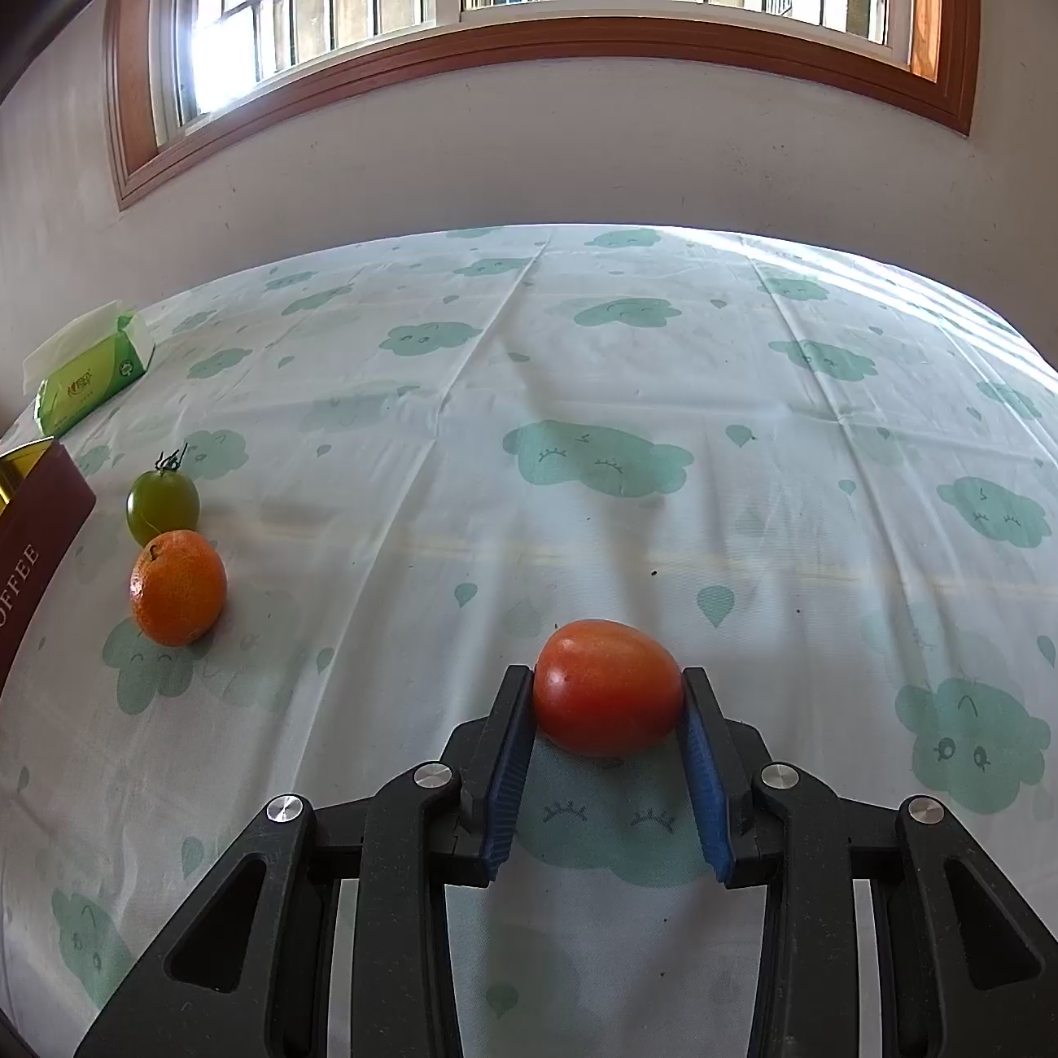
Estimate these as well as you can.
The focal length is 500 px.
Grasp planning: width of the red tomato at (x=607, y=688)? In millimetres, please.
Around 33 mm, I'd say.
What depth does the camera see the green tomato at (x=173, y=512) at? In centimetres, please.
I'd estimate 14.7 cm.
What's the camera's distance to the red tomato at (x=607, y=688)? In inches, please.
Looks like 4.0 in.
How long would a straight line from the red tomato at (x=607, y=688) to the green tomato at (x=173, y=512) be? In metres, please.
Close to 0.186 m.
